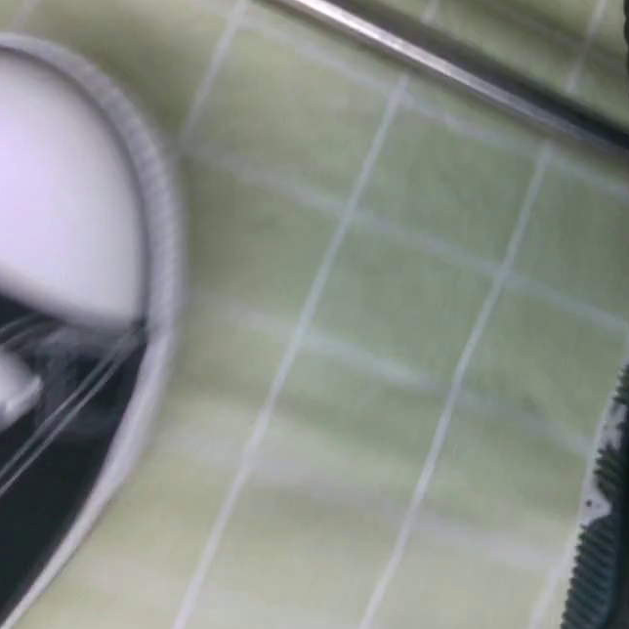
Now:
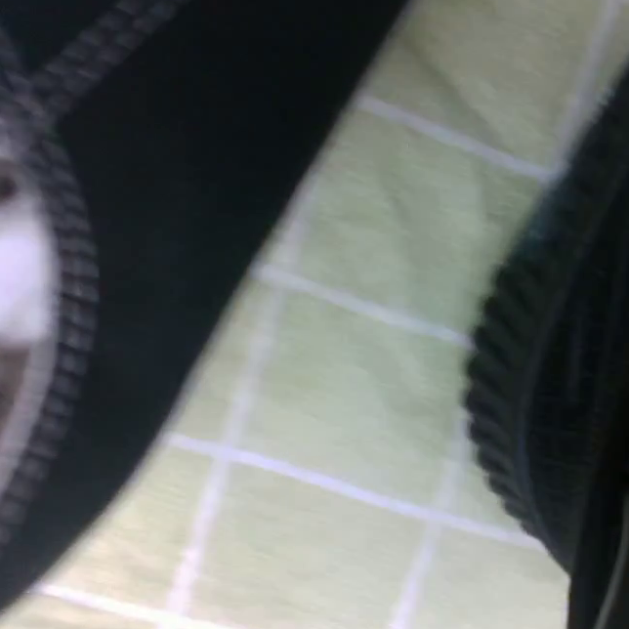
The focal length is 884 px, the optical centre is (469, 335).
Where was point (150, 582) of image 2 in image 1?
out of view
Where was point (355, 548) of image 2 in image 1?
out of view
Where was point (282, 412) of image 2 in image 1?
out of view
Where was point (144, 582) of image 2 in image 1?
out of view
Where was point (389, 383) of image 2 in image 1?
out of view
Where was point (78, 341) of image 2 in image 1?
out of view
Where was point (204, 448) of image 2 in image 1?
out of view
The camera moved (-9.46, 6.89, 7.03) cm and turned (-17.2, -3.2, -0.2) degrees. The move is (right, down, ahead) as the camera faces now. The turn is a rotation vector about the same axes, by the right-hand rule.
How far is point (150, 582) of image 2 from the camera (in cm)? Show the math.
Same point in image 1: out of view, so can't triangulate
Depth by eye: about 19.3 cm
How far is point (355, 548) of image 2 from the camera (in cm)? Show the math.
Same point in image 1: out of view, so can't triangulate
Depth by eye: about 20.0 cm
